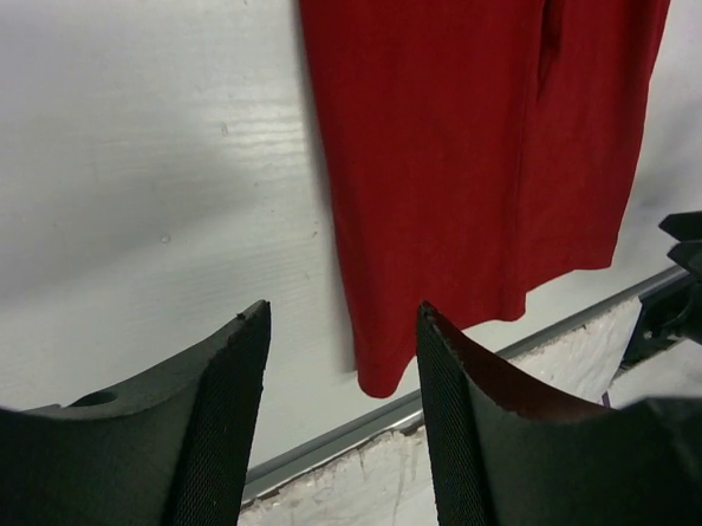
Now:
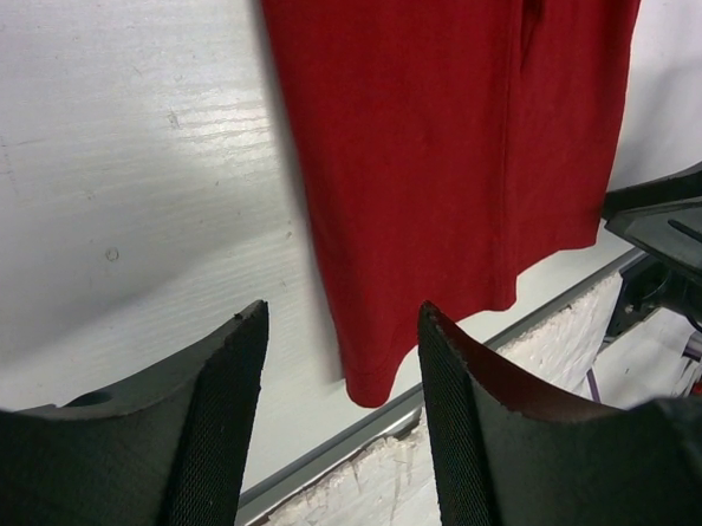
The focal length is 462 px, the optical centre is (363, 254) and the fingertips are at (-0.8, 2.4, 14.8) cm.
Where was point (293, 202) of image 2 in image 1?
[321, 206]
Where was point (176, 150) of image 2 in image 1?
[224, 154]
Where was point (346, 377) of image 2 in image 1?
[358, 369]
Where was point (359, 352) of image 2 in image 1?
[371, 346]
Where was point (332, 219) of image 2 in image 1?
[354, 222]
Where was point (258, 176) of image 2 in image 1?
[291, 180]
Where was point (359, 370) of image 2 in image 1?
[371, 363]
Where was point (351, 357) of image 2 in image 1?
[363, 350]
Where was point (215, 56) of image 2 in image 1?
[262, 75]
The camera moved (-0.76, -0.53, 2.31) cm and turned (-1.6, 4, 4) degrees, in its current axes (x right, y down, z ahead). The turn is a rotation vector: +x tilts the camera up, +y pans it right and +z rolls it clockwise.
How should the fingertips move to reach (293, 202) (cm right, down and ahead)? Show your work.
In image 1: (321, 206)
Lens distortion: small
Corrected for the turn = (321, 206) rotated by (1.6, -4, -4) degrees = (284, 197)
Parallax in x = 284 - 293 = -9 px, too small to triangulate
Estimated depth ~ 18.0 cm
Right of the camera = (x - centre x) * depth / focal length = (293 - 363) * 18.0 / 462 = -2.7 cm
Down from the camera = (y - centre y) * depth / focal length = (202 - 254) * 18.0 / 462 = -2.0 cm
From the fingertips = (right, down, depth) - fingertips = (-2.7, -2.0, 18.0) - (-0.8, 2.4, 14.8) = (-1.9, -4.4, 3.2) cm
Between the fingers? no
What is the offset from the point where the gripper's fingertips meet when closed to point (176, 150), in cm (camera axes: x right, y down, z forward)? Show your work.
In image 1: (224, 154)
Lens distortion: small
Corrected for the turn = (224, 154) rotated by (1.6, -4, -4) degrees = (180, 149)
Parallax in x = 180 - 176 = 4 px, too small to triangulate
Estimated depth ~ 14.5 cm
Right of the camera = (x - centre x) * depth / focal length = (176 - 363) * 14.5 / 462 = -5.9 cm
Down from the camera = (y - centre y) * depth / focal length = (150 - 254) * 14.5 / 462 = -3.3 cm
From the fingertips = (right, down, depth) - fingertips = (-5.9, -3.3, 14.5) - (-0.8, 2.4, 14.8) = (-5.1, -5.7, -0.3) cm
Between the fingers? no
